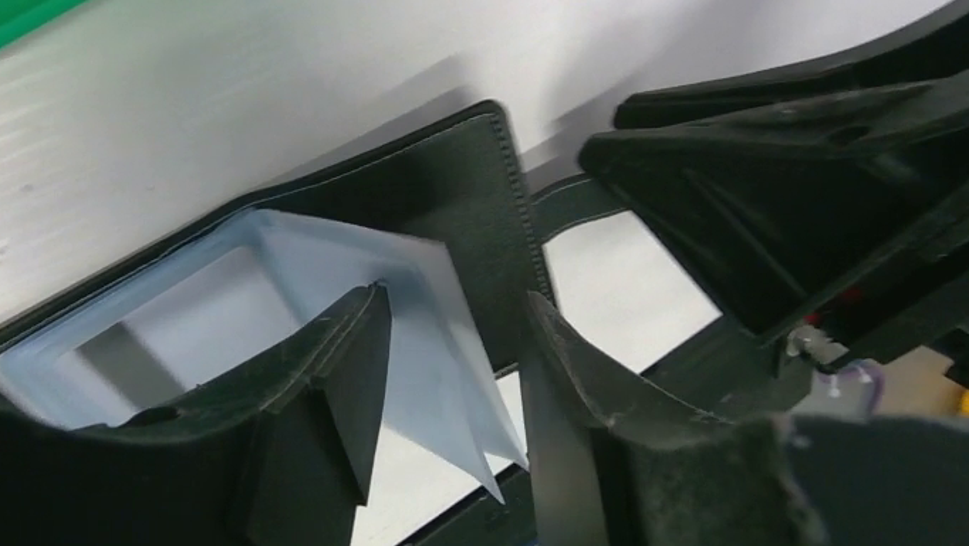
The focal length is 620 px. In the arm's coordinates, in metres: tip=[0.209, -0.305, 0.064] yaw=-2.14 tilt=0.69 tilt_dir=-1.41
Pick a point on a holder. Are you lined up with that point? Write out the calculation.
Holder: pixel (462, 188)
Spot straight below the gripper: (450, 300)
Offset right in the image ≈ 0.026 m
Offset up in the image ≈ 0.009 m
Image right, in the arm's axes = (cos(yaw), sin(yaw)) = (cos(-2.14), sin(-2.14)) = (-0.539, -0.842)
Image up, in the arm's axes = (-sin(yaw), cos(yaw)) = (0.842, -0.539)
Move = offset right * image right + offset up * image up = 0.026 * (-0.539, -0.842) + 0.009 * (0.842, -0.539) = (-0.006, -0.027) m
Goal = tip + move = (0.209, -0.305) + (-0.006, -0.027) = (0.203, -0.332) m
Length of the move = sqrt((-0.006)^2 + (-0.027)^2) = 0.028 m
Lined up (within 0.02 m)? 0.028 >= 0.02, so no
